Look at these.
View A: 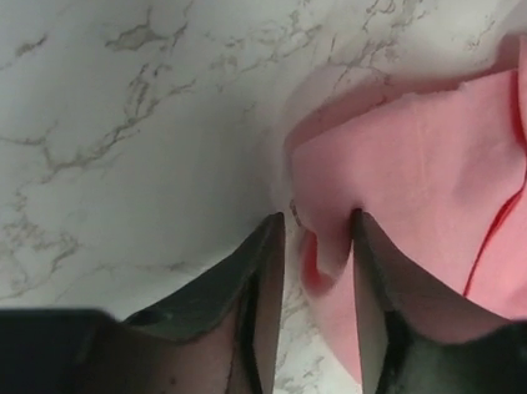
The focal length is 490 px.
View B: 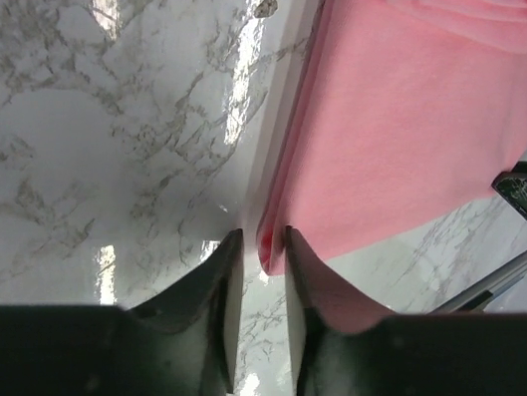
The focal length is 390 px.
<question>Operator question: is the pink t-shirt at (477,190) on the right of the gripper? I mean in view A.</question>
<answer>yes</answer>
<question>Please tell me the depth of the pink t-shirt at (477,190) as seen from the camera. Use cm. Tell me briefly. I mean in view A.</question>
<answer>18.8 centimetres from the camera.</answer>
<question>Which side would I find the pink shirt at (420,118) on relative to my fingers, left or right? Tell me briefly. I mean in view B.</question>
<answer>Should be right.</answer>
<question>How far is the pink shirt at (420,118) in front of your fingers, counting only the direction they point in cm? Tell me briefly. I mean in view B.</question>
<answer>5.7 centimetres along the approach axis.</answer>
